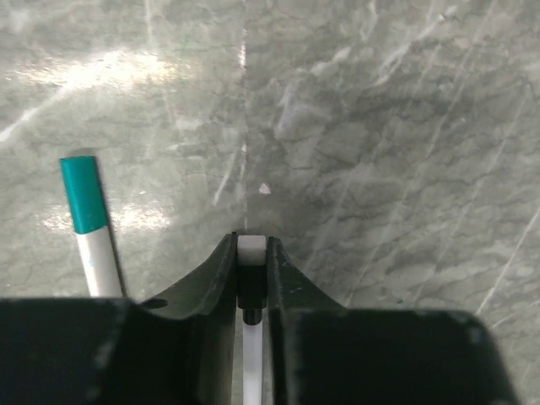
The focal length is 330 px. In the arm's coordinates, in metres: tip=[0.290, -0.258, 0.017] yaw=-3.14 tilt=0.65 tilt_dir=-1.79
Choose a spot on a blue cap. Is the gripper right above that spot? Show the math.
Blue cap: at (79, 169)
Where the gripper would land: (255, 244)
Gap right in the picture ≈ -0.071 m
Gap up in the picture ≈ 0.034 m
Picture right, in the arm's axes = (cos(yaw), sin(yaw)) = (cos(-3.14), sin(-3.14)) = (-1.000, -0.002)
Picture up, in the arm's axes = (-sin(yaw), cos(yaw)) = (0.002, -1.000)
Move = gap right · picture right + gap up · picture up = -0.071 · (-1.000, -0.002) + 0.034 · (0.002, -1.000) = (0.071, -0.034) m
Target = tip + move = (0.290, -0.258) + (0.071, -0.034) = (0.361, -0.292) m
Distance to move = √(0.071² + (-0.034)²) = 0.079 m
Lined up (within 0.02 m)? 0.079 ≥ 0.02, so no
